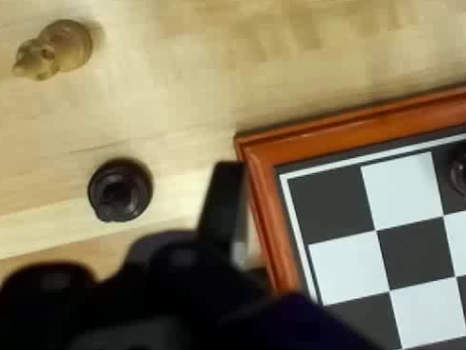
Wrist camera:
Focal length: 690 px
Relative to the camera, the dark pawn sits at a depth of 15.8 inches.
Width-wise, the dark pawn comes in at 1.4 inches.
